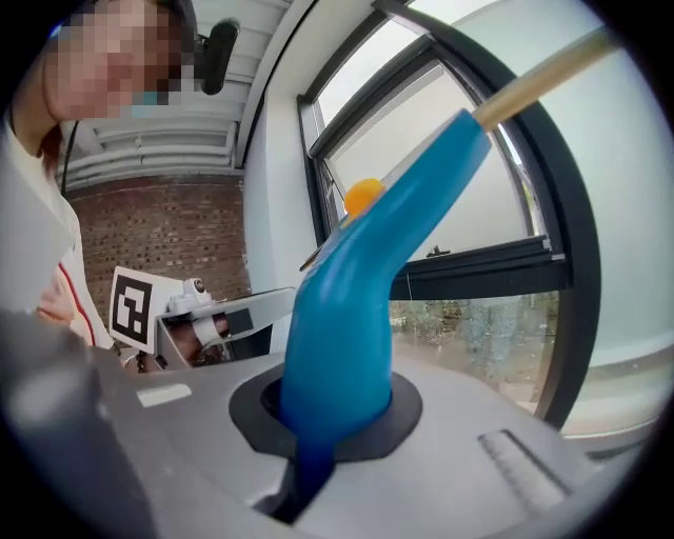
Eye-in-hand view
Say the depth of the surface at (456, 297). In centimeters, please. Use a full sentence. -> Along the camera's viewing axis, the surface at (456, 297) is 40.0 centimeters out.
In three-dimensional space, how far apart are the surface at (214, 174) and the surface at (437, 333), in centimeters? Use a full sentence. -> The segment joining the surface at (214, 174) and the surface at (437, 333) has a length of 250.6 centimeters.
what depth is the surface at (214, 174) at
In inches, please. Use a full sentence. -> The camera is separated from the surface at (214, 174) by 57.9 inches.
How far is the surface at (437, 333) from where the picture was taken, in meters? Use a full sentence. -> The estimated depth of the surface at (437, 333) from the camera is 0.552 meters.
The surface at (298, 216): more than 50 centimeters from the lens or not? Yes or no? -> yes
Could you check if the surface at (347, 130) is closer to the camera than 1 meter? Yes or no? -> yes
